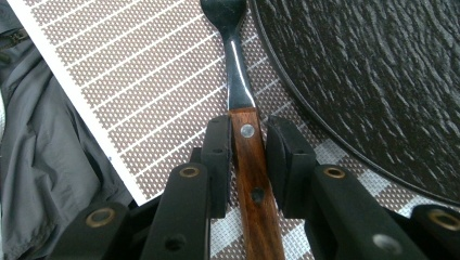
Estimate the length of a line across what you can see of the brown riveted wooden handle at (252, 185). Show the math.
Real size ≈ 1.2 cm
Edges: (238, 187), (268, 183)
Size in the image = √((268 − 238)² + (187 − 183)²) = 30 px
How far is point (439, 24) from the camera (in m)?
0.116
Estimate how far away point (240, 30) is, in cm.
12.1
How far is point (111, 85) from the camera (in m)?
0.114
